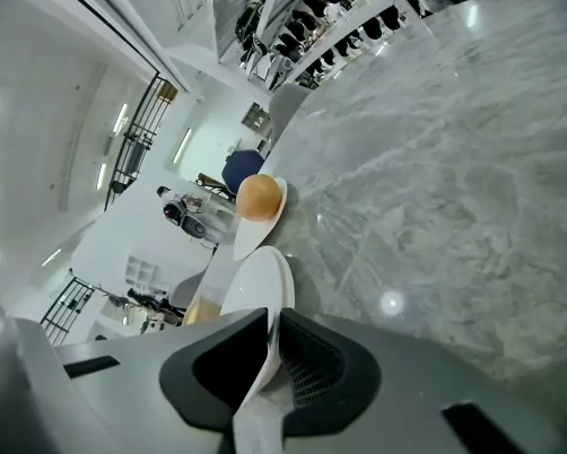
point [357, 194] z distance from camera (meters)	0.131
range to point [251, 194] (meters)	0.214
more remote of point [408, 206] and point [324, 110]	point [324, 110]
